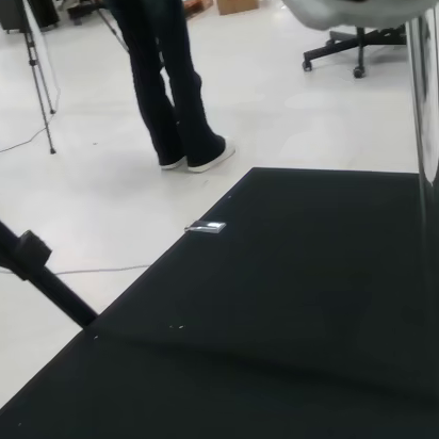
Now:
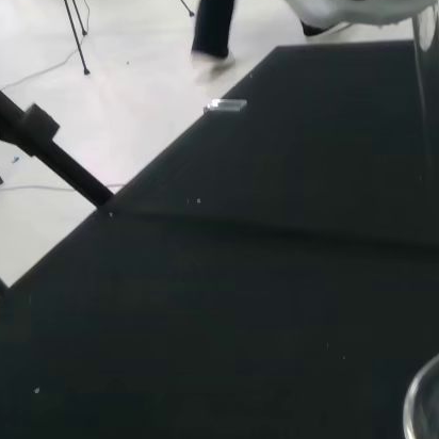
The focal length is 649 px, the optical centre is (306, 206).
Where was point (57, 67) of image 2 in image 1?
[22, 145]
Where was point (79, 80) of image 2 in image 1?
[45, 159]
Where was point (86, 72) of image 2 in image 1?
[52, 152]
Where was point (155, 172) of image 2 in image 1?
[138, 293]
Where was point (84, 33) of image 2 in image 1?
[52, 112]
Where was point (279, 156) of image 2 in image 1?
[257, 283]
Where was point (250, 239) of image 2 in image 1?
[230, 370]
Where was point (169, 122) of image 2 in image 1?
[134, 205]
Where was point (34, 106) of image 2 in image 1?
[29, 233]
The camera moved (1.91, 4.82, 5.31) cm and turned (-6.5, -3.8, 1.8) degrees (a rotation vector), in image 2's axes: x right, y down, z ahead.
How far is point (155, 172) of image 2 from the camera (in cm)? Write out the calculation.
Match in image 1: (138, 293)
Lens distortion: small
Without the rotation = (138, 293) rotated by (6.5, 3.8, -1.8) degrees = (186, 223)
Shift in y = 223 - 172 = 51 px
Pixels from centre = 223 - 206 = 17 px
Depth = (focal length * move down - pixels from centre * move ahead) / shift = (649 * 4.82 - 17 * 5.31) / 51 = (3128.18 - 90.27) / 51 = 3037.91 / 51 = 59.6 cm
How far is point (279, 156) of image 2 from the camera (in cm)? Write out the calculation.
Match in image 1: (257, 283)
Lens distortion: small
Without the rotation = (257, 283) rotated by (6.5, 3.8, -1.8) degrees = (302, 210)
Shift in y = 210 - 156 = 54 px
Pixels from centre = 210 - 206 = 4 px
Depth = (focal length * move down - pixels from centre * move ahead) / shift = (649 * 4.82 - 4 * 5.31) / 54 = (3128.18 - 21.24) / 54 = 3106.94 / 54 = 57.5 cm
